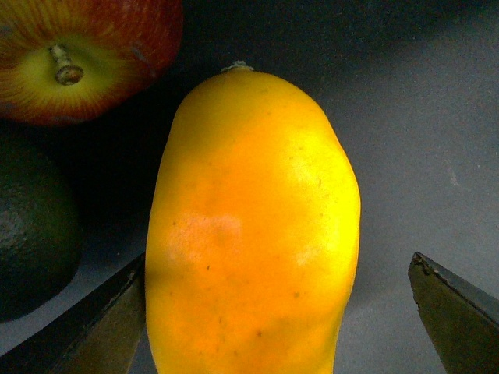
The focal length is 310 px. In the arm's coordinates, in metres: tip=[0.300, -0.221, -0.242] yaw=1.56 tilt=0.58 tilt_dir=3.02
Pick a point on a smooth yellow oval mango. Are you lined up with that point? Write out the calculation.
Smooth yellow oval mango: at (250, 234)
Spot straight below the gripper: (274, 260)
Gap right in the image ≈ -0.009 m
Gap up in the image ≈ 0.011 m
Image right, in the arm's axes = (cos(yaw), sin(yaw)) = (cos(1.56), sin(1.56)) = (0.011, 1.000)
Image up, in the arm's axes = (-sin(yaw), cos(yaw)) = (-1.000, 0.011)
Move = gap right · image right + gap up · image up = -0.009 · (0.011, 1.000) + 0.011 · (-1.000, 0.011) = (-0.011, -0.009) m
Goal = tip + move = (0.300, -0.221) + (-0.011, -0.009) = (0.289, -0.230) m
Distance to move = √((-0.011)² + (-0.009)²) = 0.014 m
Lined up (within 0.02 m)? 0.014 < 0.02, so yes
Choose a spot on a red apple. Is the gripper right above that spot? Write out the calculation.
Red apple: at (85, 54)
Spot straight below the gripper: (274, 260)
Gap right in the image ≈ -0.054 m
Gap up in the image ≈ 0.056 m
Image right, in the arm's axes = (cos(yaw), sin(yaw)) = (cos(1.56), sin(1.56)) = (0.011, 1.000)
Image up, in the arm's axes = (-sin(yaw), cos(yaw)) = (-1.000, 0.011)
Move = gap right · image right + gap up · image up = -0.054 · (0.011, 1.000) + 0.056 · (-1.000, 0.011) = (-0.057, -0.053) m
Goal = tip + move = (0.300, -0.221) + (-0.057, -0.053) = (0.243, -0.274) m
Distance to move = √((-0.057)² + (-0.053)²) = 0.078 m
Lined up (within 0.02 m)? 0.078 ≥ 0.02, so no
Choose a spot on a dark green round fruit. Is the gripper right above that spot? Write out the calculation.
Dark green round fruit: at (31, 226)
Spot straight below the gripper: (274, 260)
Gap right in the image ≈ -0.070 m
Gap up in the image ≈ 0.010 m
Image right, in the arm's axes = (cos(yaw), sin(yaw)) = (cos(1.56), sin(1.56)) = (0.011, 1.000)
Image up, in the arm's axes = (-sin(yaw), cos(yaw)) = (-1.000, 0.011)
Move = gap right · image right + gap up · image up = -0.070 · (0.011, 1.000) + 0.010 · (-1.000, 0.011) = (-0.011, -0.070) m
Goal = tip + move = (0.300, -0.221) + (-0.011, -0.070) = (0.289, -0.291) m
Distance to move = √((-0.011)² + (-0.070)²) = 0.071 m
Lined up (within 0.02 m)? 0.071 ≥ 0.02, so no
